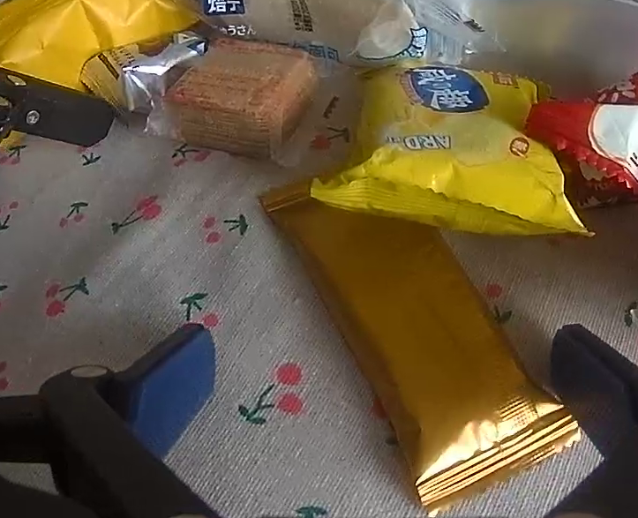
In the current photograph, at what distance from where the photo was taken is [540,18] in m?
0.20

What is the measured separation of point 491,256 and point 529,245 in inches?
0.47

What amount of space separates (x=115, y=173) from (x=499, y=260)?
0.438 feet

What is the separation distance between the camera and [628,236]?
7.00 inches

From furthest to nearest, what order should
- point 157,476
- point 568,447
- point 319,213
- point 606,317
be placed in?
1. point 319,213
2. point 606,317
3. point 568,447
4. point 157,476

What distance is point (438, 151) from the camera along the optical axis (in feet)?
0.52

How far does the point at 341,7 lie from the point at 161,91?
0.07m

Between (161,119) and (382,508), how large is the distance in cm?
15.3

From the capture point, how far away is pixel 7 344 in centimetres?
17.7

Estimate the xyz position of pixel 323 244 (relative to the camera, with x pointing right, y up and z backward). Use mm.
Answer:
(1, 4, -179)

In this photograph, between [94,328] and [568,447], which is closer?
[568,447]

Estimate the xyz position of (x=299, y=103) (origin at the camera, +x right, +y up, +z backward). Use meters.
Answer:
(-0.006, 0.048, -0.202)

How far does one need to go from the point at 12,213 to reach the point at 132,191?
1.86 inches

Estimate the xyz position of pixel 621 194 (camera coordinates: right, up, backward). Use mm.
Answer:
(80, 16, -160)

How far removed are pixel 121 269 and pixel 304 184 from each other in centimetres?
6.1

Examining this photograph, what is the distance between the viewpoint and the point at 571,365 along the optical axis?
0.12 m

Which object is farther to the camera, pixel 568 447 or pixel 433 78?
pixel 433 78

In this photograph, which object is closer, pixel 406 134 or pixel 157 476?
pixel 157 476

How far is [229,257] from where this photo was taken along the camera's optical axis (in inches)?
7.35

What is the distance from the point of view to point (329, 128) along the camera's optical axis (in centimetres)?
21.6

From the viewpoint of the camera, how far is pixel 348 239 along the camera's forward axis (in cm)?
17.8

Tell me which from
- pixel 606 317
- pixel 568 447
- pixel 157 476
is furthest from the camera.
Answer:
pixel 606 317

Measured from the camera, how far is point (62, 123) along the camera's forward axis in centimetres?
20.4
